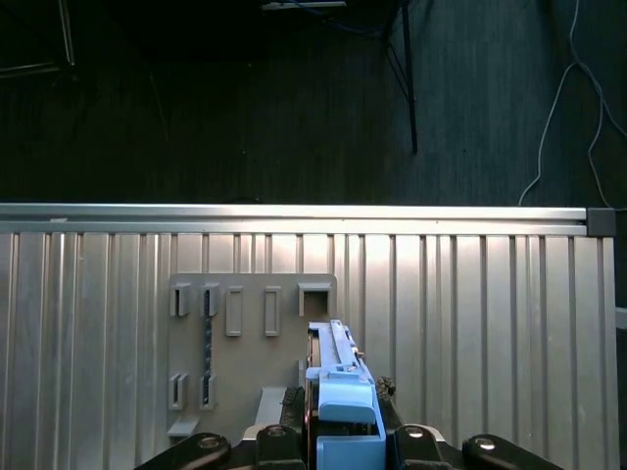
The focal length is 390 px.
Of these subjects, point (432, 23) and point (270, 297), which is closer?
point (270, 297)

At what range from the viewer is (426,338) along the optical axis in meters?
0.495

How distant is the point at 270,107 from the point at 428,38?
610 mm

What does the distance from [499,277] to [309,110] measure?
983 millimetres

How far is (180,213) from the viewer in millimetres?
487

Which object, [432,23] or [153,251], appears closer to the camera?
[153,251]

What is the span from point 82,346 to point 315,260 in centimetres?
31.0

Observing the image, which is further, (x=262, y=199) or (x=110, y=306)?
(x=262, y=199)

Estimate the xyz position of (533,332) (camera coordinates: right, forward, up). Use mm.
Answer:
(286, 500, -121)

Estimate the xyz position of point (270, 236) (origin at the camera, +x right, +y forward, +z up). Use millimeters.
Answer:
(-54, 494, 4)

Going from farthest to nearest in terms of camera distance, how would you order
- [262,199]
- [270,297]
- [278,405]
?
[262,199] → [270,297] → [278,405]

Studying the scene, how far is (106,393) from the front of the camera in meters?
0.478

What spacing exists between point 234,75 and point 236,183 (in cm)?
37.4

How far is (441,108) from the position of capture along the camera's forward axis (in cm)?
133.6

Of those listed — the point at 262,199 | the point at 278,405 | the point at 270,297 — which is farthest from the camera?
the point at 262,199

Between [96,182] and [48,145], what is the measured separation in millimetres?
208

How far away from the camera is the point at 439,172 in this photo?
4.326ft

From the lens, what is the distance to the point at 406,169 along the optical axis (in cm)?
131.4

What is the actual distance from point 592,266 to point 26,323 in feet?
2.396

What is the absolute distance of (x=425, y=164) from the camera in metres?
1.318

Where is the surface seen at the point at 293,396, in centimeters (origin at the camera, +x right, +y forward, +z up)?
(-0.8, 14.4, -5.8)

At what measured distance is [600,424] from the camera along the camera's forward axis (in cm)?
49.8

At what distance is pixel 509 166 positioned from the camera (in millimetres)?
1332
